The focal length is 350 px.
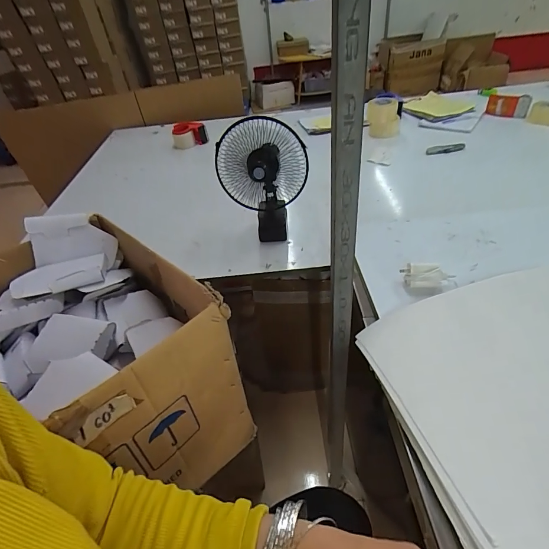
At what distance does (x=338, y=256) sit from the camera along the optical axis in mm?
474

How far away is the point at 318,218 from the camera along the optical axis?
1044mm

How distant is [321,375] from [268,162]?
0.931 meters

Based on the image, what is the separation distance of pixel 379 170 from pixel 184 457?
0.998m

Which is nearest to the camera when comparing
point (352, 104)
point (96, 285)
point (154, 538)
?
point (154, 538)

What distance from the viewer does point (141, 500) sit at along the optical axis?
0.299 meters

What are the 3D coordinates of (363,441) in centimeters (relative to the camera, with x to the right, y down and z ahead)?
(30.9, 58.2, 120.1)

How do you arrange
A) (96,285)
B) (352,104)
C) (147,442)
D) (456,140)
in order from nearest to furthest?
1. (352,104)
2. (147,442)
3. (96,285)
4. (456,140)

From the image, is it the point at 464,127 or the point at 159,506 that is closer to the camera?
the point at 159,506

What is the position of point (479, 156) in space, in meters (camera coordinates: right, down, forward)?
(0.651, -0.375, 1.097)

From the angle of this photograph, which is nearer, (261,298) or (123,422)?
(123,422)

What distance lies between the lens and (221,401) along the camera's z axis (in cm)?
48.5

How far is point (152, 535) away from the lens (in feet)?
0.918

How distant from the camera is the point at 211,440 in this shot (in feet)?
1.608

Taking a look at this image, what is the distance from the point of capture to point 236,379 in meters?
0.526

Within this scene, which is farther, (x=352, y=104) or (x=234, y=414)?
(x=234, y=414)

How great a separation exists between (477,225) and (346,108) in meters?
0.570

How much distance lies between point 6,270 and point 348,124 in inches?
26.95

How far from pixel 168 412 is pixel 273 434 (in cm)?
97.5

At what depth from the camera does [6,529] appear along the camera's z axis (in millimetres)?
172

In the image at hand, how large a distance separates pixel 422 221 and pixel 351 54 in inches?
23.10

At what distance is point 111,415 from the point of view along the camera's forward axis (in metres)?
0.371

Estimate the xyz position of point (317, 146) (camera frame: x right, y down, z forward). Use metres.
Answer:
(0.169, -0.500, 1.344)
